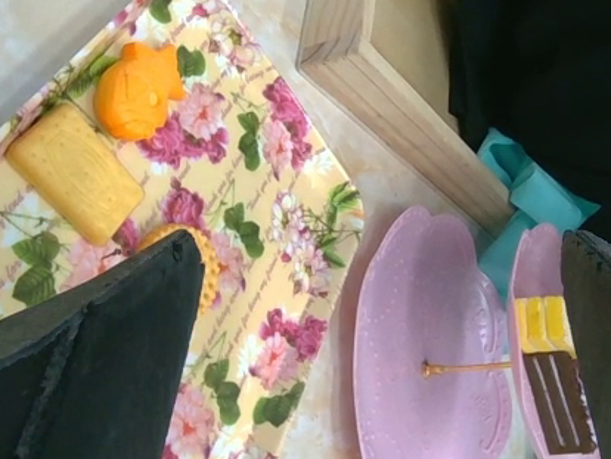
Which of the image's two halves, right or left, should you print if you want the yellow cake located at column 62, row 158 in the print? left
Of two statements, 'the pink cake stand located at column 431, row 421 is left of the centre' and 'the pink cake stand located at column 431, row 421 is right of the centre', which is true, the first or the second? the second
